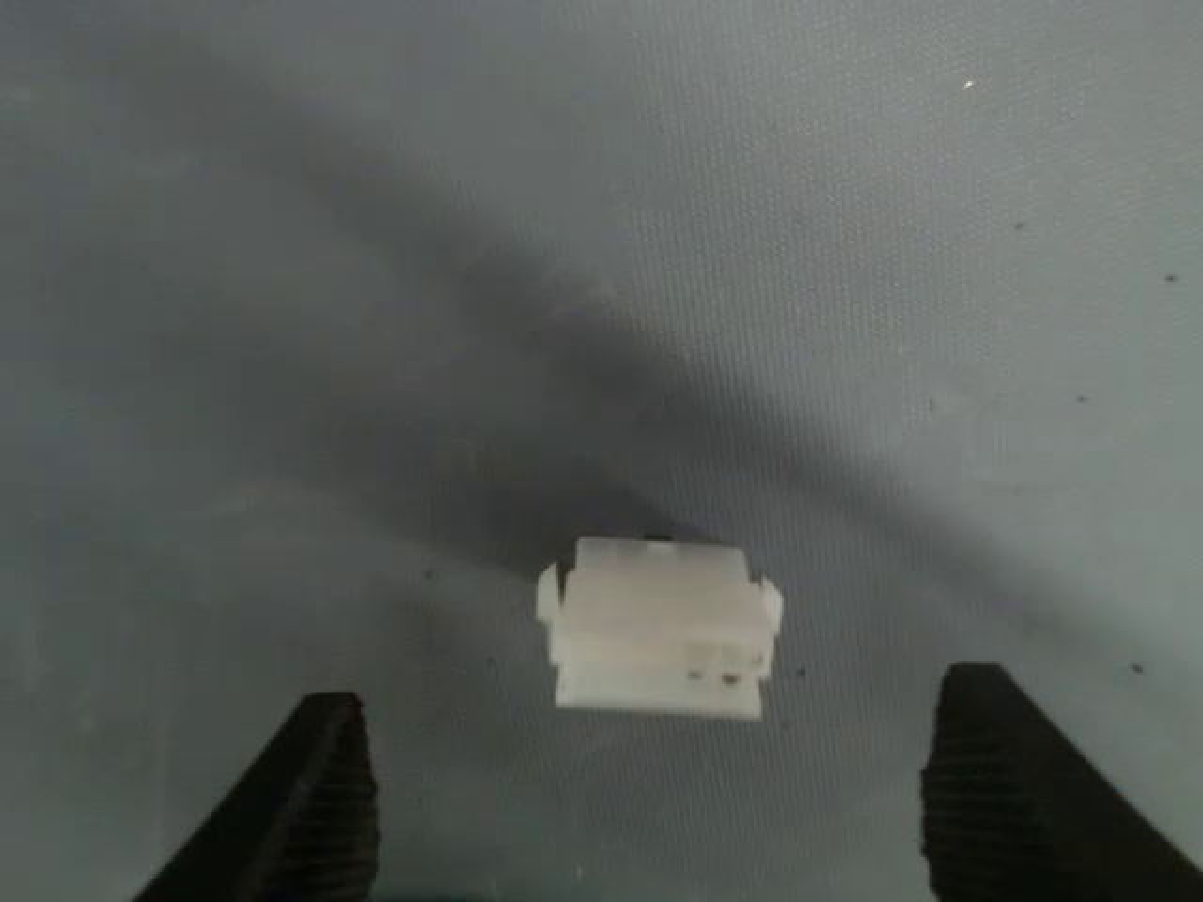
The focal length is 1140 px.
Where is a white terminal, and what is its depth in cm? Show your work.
Pixel: (660, 630)
Endpoints: (538, 618), (778, 635)
Size in the image = sqrt((778 - 538)**2 + (635 - 618)**2) = 241 px
Real size ~ 3.0 cm
Distance from the camera = focal length * real size / size in the image = 1140 * 3.0 / 241 = 14.2 cm
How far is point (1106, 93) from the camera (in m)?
0.130
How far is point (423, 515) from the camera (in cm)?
15.0
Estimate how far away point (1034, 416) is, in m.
0.143
